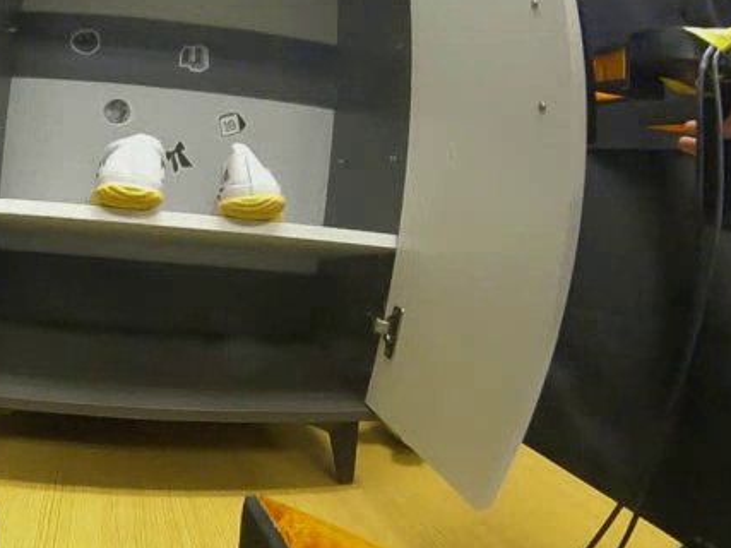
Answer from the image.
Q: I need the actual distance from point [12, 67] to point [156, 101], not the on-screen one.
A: Around 22.1 centimetres
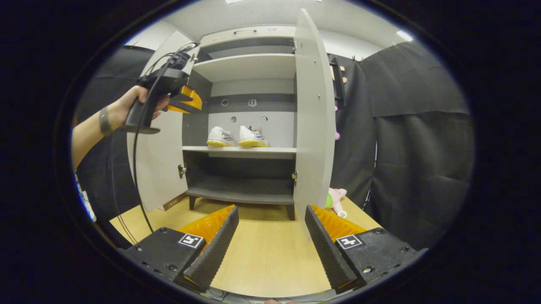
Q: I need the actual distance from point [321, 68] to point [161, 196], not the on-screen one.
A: Around 61.0 centimetres
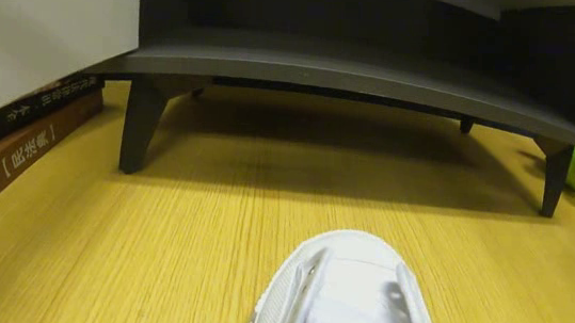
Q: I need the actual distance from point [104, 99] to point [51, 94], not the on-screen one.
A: Around 16.6 centimetres
